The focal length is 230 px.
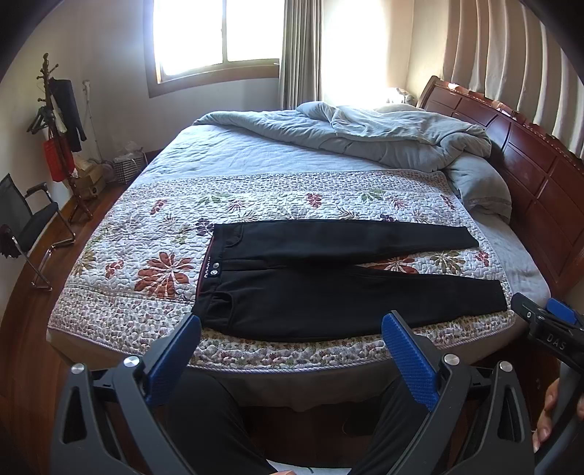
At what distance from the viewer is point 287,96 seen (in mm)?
1755

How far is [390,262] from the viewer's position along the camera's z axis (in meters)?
0.587

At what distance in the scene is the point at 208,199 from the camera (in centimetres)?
81.5

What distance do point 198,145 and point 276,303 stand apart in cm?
121.8

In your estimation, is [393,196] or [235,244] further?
[393,196]

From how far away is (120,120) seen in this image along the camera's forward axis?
66.67 inches

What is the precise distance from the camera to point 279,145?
1.238 meters

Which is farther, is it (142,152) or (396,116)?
(142,152)

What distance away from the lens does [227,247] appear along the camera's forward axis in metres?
0.618

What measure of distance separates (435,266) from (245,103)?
2214 millimetres

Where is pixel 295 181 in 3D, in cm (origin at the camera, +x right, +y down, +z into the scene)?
(1.7, -28.2, 92.0)

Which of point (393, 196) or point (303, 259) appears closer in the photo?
point (303, 259)

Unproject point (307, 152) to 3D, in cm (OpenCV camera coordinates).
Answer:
(8.7, -52.9, 116.0)

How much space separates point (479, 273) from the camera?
1.784 feet

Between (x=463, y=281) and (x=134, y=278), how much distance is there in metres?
0.962

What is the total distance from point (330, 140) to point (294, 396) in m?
1.181

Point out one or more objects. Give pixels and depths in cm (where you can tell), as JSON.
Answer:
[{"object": "chair", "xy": [29, 227]}, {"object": "floral quilt", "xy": [153, 227], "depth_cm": 68.3}, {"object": "crumpled grey duvet", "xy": [365, 135], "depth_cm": 100.8}]

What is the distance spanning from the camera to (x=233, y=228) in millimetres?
684
